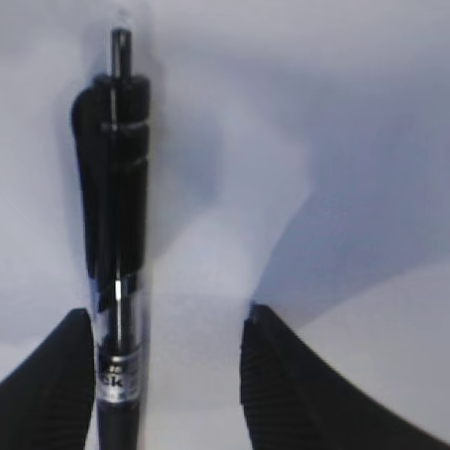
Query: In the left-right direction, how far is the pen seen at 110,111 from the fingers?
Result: Best guess: 0.4 in left.
